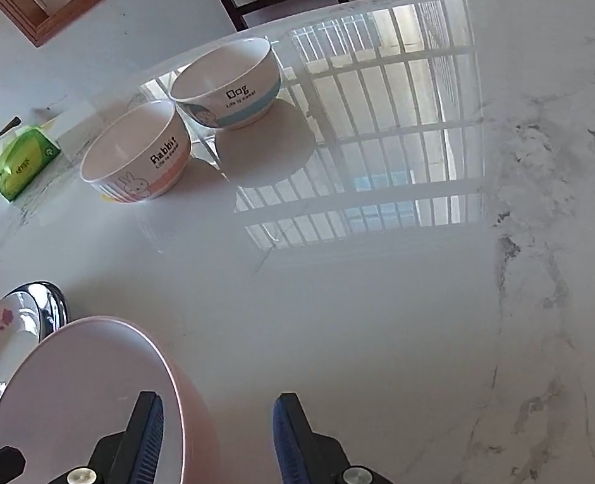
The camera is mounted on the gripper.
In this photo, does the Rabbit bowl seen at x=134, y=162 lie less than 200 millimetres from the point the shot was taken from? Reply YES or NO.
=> NO.
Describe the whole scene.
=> Two small bowls with animal names on them sit near the far edge of a shiny white surface with grey marbling, which reflects a barred window. A green package is at the left, with a stack of dishes below it and a pink bowl in the near left corner. The two dark fingers of a gripper reach in from the bottom edge.
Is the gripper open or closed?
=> The gripper is open, with a gap between its two fingers.
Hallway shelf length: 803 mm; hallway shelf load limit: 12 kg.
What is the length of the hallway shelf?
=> 803 mm
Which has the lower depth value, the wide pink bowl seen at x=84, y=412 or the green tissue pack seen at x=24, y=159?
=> The wide pink bowl.
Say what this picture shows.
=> A gripper with two dark fingers is over a glossy, marble-patterned surface that holds several bowls and a green package.
